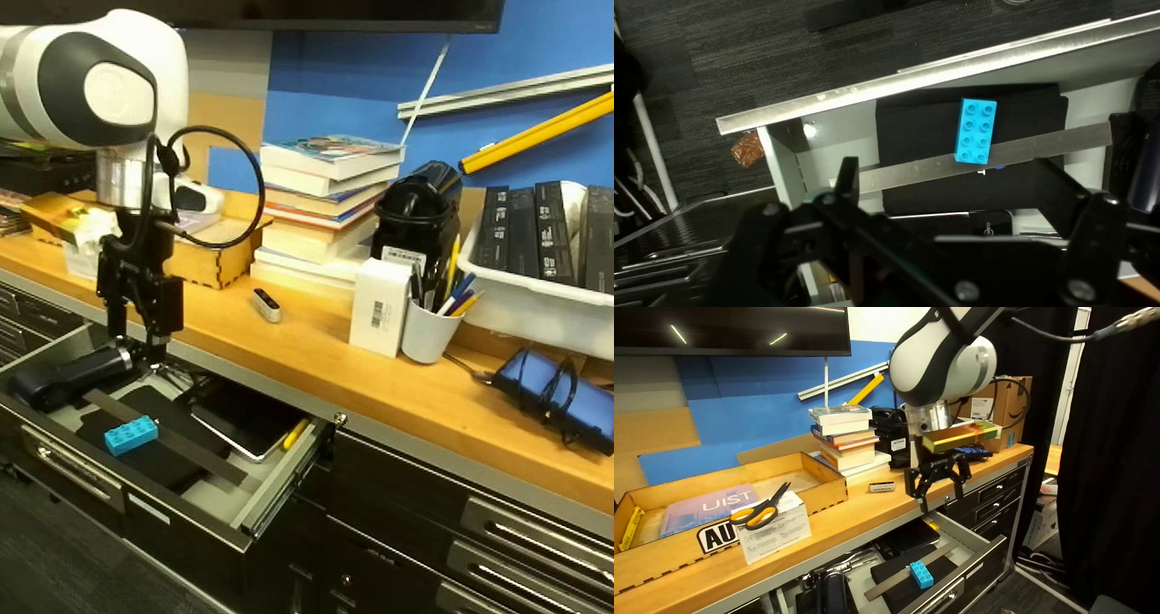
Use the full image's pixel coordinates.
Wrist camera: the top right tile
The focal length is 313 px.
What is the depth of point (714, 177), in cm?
124.6
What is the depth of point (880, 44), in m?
1.097
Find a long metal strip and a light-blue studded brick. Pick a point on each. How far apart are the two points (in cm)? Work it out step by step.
Long metal strip: at (1050, 140), depth ≈ 34.1 cm
Light-blue studded brick: at (976, 131), depth ≈ 31.8 cm
Offset in the image plane ≈ 8.7 cm
Depth offset = 34.1 - 31.8 = 2.3 cm
Total distance = √(offset in the image plane² + depth offset²) = √(8.7² + 2.3²) = 9.0 cm
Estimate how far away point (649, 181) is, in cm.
126.3
